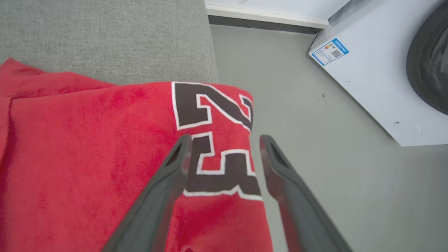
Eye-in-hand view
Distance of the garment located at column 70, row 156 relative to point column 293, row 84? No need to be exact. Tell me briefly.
Roughly 68 centimeters.
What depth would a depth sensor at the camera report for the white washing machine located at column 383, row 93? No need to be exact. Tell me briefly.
It's about 68 centimeters away.
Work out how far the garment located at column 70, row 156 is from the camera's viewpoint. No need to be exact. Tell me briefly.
Roughly 12 centimeters from the viewpoint.
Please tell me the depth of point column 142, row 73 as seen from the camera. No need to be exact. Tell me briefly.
Maybe 17 centimeters.
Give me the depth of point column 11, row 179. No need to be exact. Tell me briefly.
11 centimeters from the camera.
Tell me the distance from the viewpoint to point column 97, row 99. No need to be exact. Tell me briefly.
Approximately 13 centimeters.
